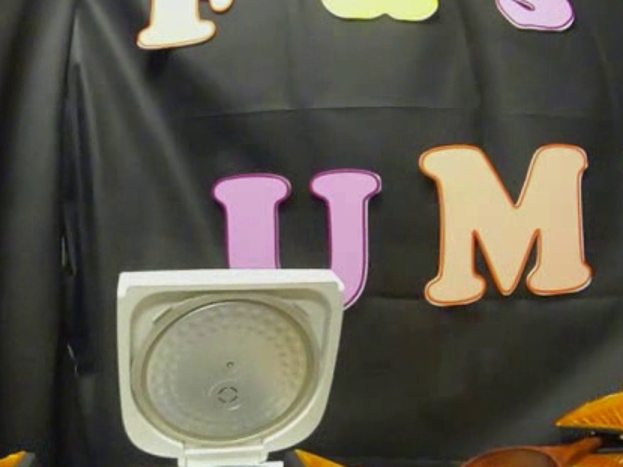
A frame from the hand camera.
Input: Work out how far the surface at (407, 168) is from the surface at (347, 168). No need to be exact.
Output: Approximately 4 inches.
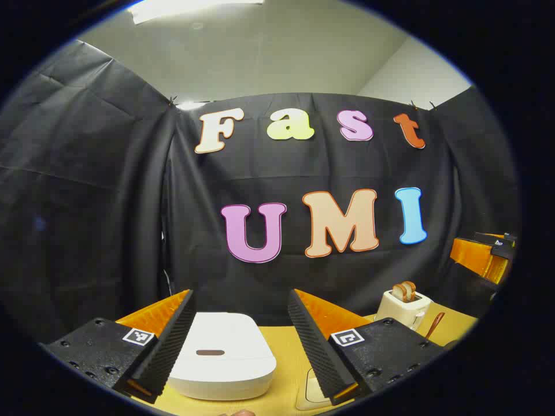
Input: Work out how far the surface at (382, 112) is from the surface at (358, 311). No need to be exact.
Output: Approximately 46 inches.
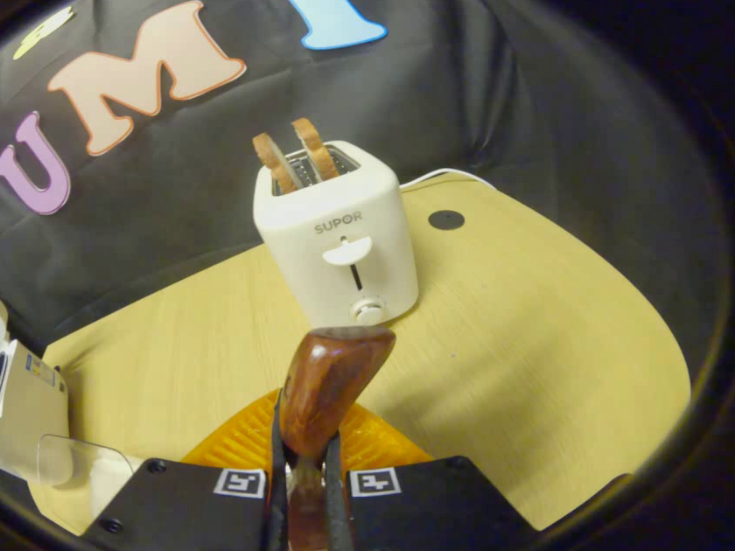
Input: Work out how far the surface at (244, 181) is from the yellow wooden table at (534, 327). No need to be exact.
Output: Approximately 21 inches.
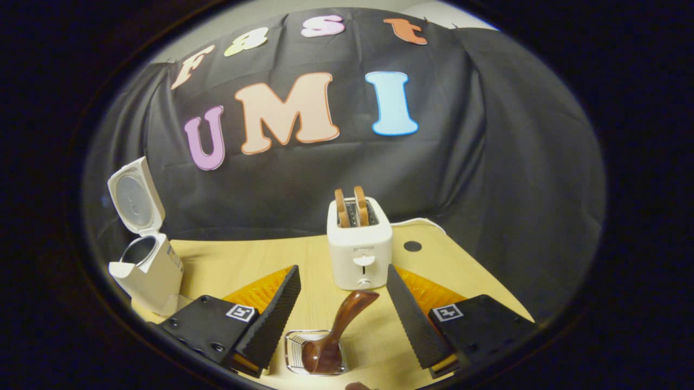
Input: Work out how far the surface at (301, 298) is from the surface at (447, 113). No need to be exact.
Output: Approximately 33 inches.
